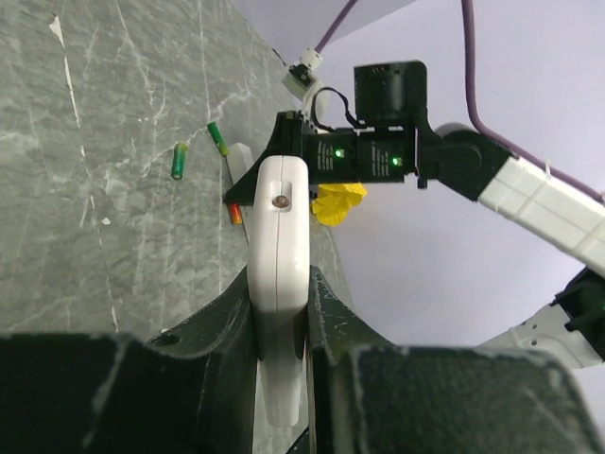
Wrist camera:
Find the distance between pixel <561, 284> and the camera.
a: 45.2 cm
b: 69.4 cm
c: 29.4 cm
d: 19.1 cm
b: 69.4 cm
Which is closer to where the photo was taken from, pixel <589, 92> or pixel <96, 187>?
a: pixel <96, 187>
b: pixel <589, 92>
a: pixel <96, 187>
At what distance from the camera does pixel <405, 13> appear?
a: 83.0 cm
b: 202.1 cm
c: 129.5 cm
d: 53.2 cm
a: 83.0 cm
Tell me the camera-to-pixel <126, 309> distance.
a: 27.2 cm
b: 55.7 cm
a: 27.2 cm
